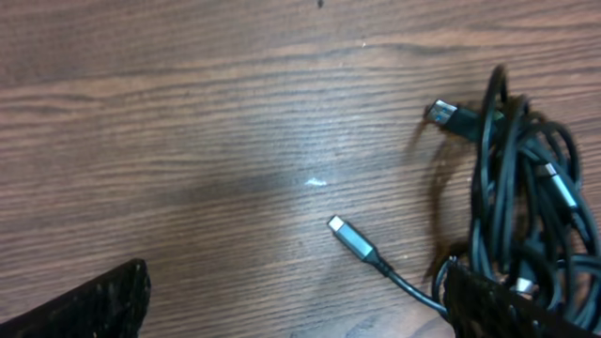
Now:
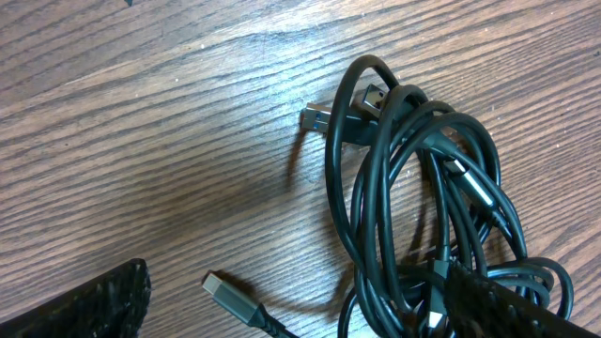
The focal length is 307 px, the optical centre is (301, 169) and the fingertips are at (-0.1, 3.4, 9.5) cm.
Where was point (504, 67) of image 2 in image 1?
[588, 106]
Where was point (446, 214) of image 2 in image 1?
[536, 208]
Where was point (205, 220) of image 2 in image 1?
[339, 172]
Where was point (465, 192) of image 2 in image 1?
[551, 193]
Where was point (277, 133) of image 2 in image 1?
[405, 119]
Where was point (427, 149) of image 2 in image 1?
[523, 153]
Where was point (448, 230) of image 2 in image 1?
[537, 220]
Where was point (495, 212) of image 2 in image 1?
[576, 214]
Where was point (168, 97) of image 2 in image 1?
[333, 75]
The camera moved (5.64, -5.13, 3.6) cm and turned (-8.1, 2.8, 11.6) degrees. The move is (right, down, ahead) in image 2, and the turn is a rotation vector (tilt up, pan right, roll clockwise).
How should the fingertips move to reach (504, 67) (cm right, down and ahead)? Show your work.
Match in image 1: (588, 106)
Lens distortion: small
Without the rotation = (588, 106) rotated by (8.1, -2.8, -11.6) degrees = (552, 7)
Parallax in y = 7 − 67 = -60 px
Pixels from centre = 7 − 169 = -162 px
Depth = (focal length × move down − pixels from centre × move ahead) ÷ parallax = (307 × (-5.13) − (-162) × 3.6) ÷ (-60) = (-1574.91 − (-583.2)) ÷ (-60) = -991.71 ÷ (-60) = 16.5 cm
Right of the camera ≈ 11.1 cm
Down from the camera ≈ -5.6 cm
Offset = (right, down, depth) − fingertips = (11.1, -5.6, 16.5) − (-0.1, 3.4, 9.5) = (11.2, -9.0, 7.0) cm
Between the fingers? no
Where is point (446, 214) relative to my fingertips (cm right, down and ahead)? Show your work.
Match in image 1: (536, 208)
Lens distortion: small
Without the rotation = (536, 208) rotated by (8.1, -2.8, -11.6) degrees = (512, 119)
Parallax in y = 119 − 214 = -95 px
Pixels from centre = 119 − 169 = -50 px
Depth = (focal length × move down − pixels from centre × move ahead) ÷ parallax = (307 × (-5.13) − (-50) × 3.6) ÷ (-95) = (-1574.91 − (-180)) ÷ (-95) = -1394.91 ÷ (-95) = 14.7 cm
Right of the camera = (x − centre x) × depth ÷ focal length = (446 − 301) × 14.7 ÷ 307 = 6.9 cm
Down from the camera = (y − centre y) × depth ÷ focal length = (214 − 169) × 14.7 ÷ 307 = 2.2 cm
Offset = (right, down, depth) − fingertips = (6.9, 2.2, 14.7) − (-0.1, 3.4, 9.5) = (7.0, -1.2, 5.2) cm
Between the fingers? no
